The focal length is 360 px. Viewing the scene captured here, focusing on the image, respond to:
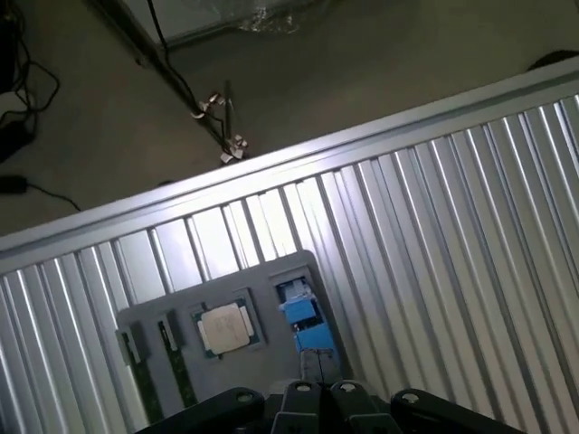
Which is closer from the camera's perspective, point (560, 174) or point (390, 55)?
point (560, 174)

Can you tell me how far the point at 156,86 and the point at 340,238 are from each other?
3.556 feet

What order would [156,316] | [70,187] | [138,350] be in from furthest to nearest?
[70,187] → [156,316] → [138,350]

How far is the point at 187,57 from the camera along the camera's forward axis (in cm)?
119.5

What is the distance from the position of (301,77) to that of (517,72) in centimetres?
73.3

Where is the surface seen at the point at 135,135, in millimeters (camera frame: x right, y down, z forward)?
(-514, -288, 1185)

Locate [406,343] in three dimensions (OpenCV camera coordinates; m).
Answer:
(0.117, 0.121, 0.352)

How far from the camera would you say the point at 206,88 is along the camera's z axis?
46.79 inches

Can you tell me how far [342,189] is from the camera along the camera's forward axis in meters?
0.36

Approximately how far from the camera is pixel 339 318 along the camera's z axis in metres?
0.35

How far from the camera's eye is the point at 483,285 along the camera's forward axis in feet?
1.16

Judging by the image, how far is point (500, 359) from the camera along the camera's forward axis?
352mm

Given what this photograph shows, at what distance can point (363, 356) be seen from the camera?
352 mm

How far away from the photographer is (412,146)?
1.192ft

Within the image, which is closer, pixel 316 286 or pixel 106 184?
pixel 316 286

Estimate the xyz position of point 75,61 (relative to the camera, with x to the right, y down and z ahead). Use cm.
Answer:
(-72.9, -54.4, 120.2)

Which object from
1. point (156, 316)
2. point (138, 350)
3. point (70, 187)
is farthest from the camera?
point (70, 187)

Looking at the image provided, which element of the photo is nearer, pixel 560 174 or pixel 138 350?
pixel 138 350

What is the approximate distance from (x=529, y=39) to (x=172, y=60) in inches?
47.95

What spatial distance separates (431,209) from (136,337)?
12.26 inches

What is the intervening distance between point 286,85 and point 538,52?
0.87 metres

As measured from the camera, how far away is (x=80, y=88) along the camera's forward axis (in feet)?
3.92

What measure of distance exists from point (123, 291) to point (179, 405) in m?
0.12
